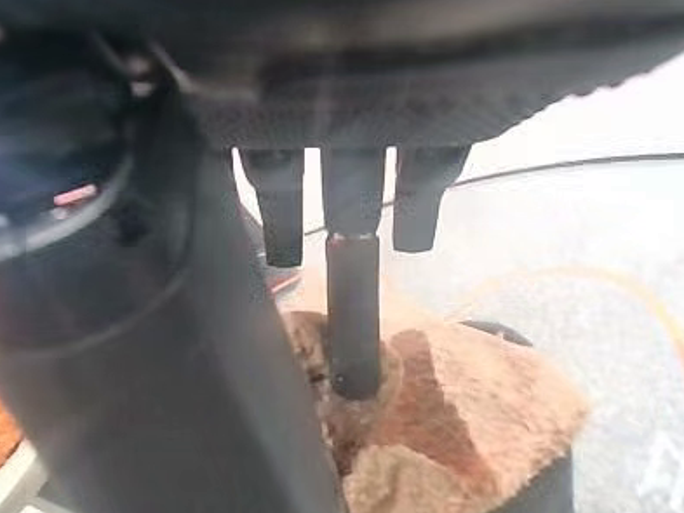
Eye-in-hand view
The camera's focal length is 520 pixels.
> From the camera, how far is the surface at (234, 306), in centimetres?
6.3
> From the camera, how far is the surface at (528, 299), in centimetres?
24.5
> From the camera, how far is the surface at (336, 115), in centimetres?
6.5
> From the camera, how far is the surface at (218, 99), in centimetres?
6.1
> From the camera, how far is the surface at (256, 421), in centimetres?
6.5
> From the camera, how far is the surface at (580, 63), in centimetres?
5.9
